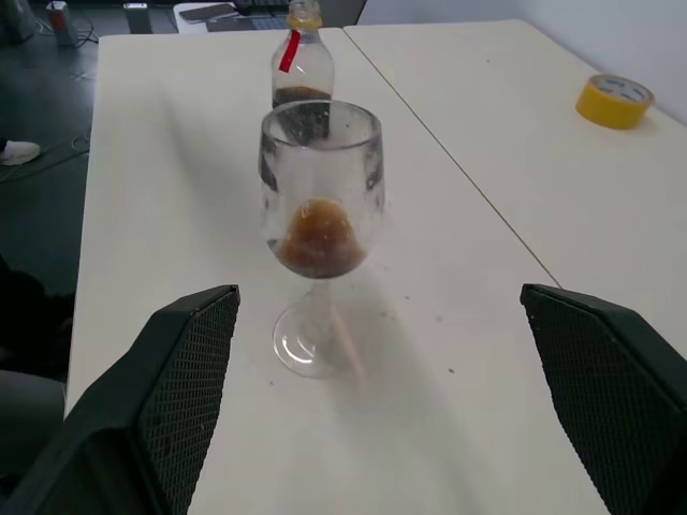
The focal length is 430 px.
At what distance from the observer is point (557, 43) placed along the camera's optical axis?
786 millimetres

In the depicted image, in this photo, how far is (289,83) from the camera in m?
0.37

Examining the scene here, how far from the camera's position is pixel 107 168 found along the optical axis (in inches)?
17.43

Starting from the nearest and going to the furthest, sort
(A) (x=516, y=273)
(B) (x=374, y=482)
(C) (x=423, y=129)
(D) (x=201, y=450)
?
(D) (x=201, y=450) → (B) (x=374, y=482) → (A) (x=516, y=273) → (C) (x=423, y=129)

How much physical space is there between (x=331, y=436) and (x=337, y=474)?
24mm

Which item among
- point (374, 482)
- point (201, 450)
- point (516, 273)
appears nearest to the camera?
point (201, 450)

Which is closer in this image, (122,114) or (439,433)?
(439,433)

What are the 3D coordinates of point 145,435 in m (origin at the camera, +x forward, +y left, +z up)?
(0.058, 0.026, -0.025)

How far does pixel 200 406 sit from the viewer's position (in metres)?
0.08

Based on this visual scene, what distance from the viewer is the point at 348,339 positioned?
1.063 ft

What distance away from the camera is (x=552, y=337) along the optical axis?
0.09 meters

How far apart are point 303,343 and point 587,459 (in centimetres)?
25.2

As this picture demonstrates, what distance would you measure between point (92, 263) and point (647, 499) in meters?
0.39

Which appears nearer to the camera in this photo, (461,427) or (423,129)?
(461,427)

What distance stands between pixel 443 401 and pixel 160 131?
425mm

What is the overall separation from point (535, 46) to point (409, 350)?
670 mm

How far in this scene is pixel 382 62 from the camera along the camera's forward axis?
0.66 metres

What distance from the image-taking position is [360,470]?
260 millimetres

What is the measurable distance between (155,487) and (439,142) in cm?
51.5

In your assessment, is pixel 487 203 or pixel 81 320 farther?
pixel 487 203

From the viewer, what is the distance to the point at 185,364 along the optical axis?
70 millimetres

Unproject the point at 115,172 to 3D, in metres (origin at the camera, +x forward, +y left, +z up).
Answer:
(0.440, 0.231, 0.086)

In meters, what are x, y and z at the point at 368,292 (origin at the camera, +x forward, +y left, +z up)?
(0.353, -0.026, -0.031)
